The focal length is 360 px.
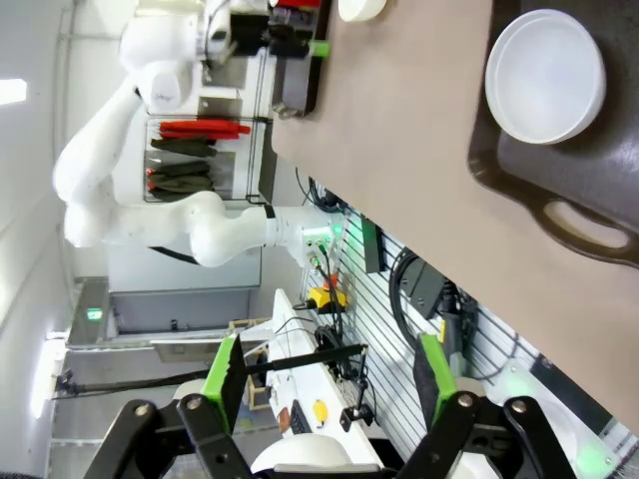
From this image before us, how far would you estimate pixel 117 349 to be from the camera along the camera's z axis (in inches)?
133.89

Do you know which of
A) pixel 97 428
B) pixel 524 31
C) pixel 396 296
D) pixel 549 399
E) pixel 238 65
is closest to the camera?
pixel 524 31

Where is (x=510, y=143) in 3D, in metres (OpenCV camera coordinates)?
(0.186, -0.104, 0.319)

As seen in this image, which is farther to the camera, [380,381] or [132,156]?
[132,156]

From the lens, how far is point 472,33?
34.3 cm

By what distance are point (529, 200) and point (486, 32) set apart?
0.199 meters

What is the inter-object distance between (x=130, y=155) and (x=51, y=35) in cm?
177.0

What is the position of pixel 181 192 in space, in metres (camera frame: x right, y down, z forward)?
(-1.627, -0.632, 3.863)

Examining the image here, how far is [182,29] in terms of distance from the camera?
0.459 metres

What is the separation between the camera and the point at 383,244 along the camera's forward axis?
816mm

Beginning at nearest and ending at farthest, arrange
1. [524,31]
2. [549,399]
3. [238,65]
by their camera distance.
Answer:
[524,31] < [549,399] < [238,65]

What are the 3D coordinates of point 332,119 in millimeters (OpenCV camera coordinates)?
(17, -256, 691)

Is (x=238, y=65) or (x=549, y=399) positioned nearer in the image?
(x=549, y=399)

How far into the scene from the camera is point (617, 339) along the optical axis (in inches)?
8.63

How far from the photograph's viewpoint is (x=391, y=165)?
0.518 metres

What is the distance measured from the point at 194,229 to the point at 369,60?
59.7 cm

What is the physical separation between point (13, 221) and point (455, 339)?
3.768 meters

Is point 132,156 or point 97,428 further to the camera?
point 132,156

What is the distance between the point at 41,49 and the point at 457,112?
4.154 metres

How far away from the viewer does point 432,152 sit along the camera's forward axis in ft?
1.416

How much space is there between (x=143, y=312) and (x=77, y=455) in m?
2.253

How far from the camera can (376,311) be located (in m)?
0.843

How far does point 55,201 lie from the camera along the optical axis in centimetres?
346.0
